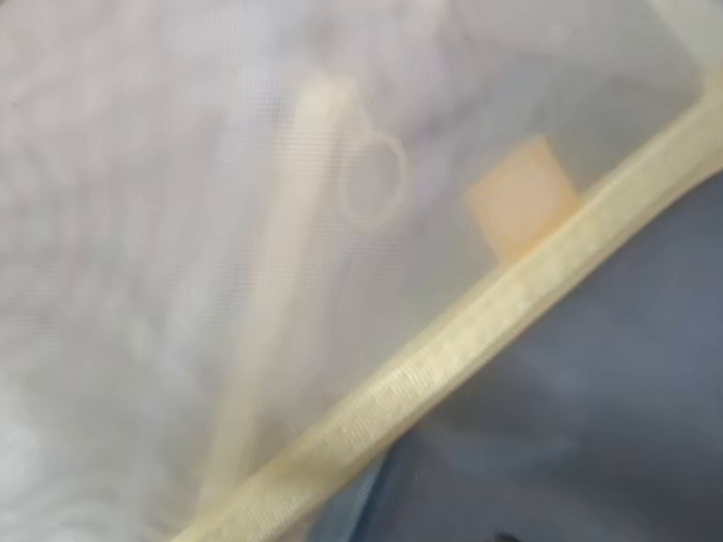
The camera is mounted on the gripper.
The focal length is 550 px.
the spot at pixel (523, 352) distance from the spot at pixel (318, 454) (meters) ... 0.063
distance from camera to the spot at pixel (303, 448) (meters) ... 0.142
est. distance the spot at pixel (652, 280) to the spot at pixel (303, 448) (meters) ... 0.098
Euclidean the spot at pixel (602, 270)–the spot at pixel (355, 466) (meters) ... 0.082
the spot at pixel (652, 280) distance to camera (meters) ... 0.166
